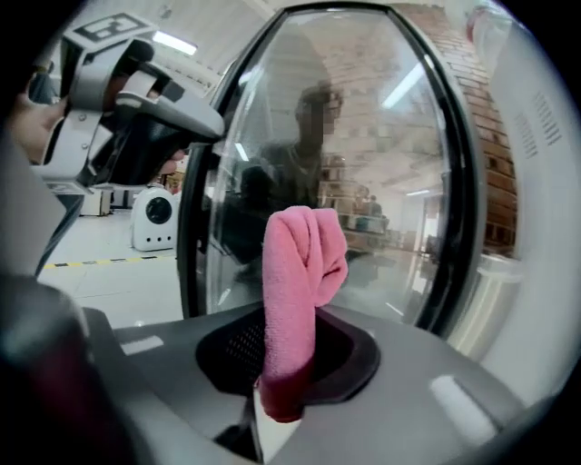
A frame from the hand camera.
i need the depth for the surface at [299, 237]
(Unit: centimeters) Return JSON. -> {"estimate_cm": 9.0}
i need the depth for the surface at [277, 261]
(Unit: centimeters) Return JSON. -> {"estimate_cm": 7.9}
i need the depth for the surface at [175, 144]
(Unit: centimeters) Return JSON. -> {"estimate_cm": 9.4}
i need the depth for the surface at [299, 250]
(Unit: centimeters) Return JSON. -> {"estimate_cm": 8.8}
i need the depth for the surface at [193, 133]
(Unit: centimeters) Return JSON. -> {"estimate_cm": 9.3}
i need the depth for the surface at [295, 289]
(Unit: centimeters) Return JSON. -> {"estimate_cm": 7.5}
